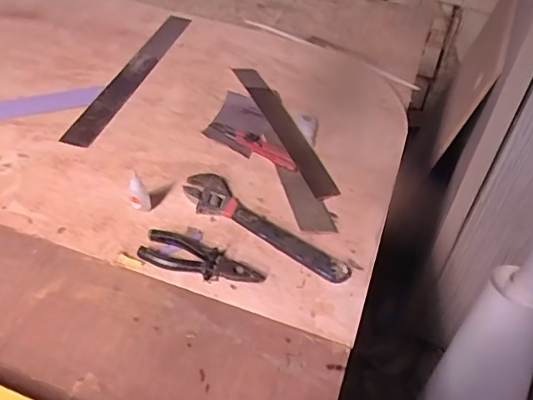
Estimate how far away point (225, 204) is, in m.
0.77
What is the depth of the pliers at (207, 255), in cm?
73.6
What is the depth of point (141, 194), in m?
0.77
